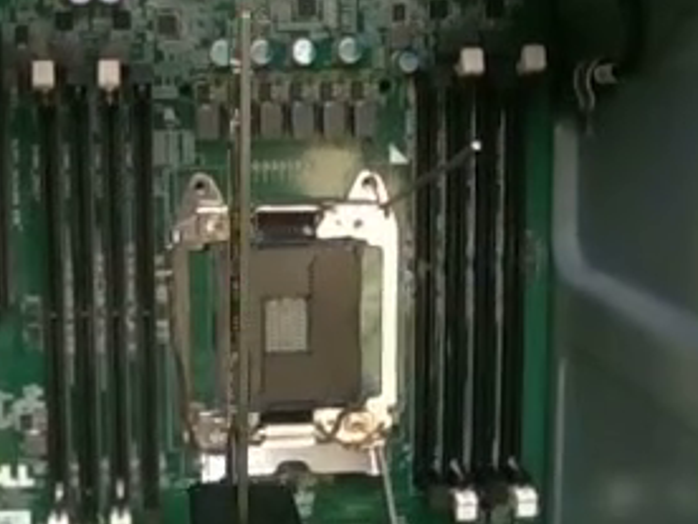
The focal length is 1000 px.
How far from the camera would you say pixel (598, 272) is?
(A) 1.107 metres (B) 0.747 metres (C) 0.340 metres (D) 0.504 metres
C
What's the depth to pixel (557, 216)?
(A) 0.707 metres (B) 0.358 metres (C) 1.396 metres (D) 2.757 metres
B
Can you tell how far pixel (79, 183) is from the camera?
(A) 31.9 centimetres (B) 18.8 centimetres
A
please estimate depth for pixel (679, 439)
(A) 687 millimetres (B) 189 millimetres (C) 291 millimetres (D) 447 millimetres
C
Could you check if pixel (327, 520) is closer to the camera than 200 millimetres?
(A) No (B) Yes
A
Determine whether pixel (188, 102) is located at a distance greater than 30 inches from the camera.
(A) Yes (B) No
B
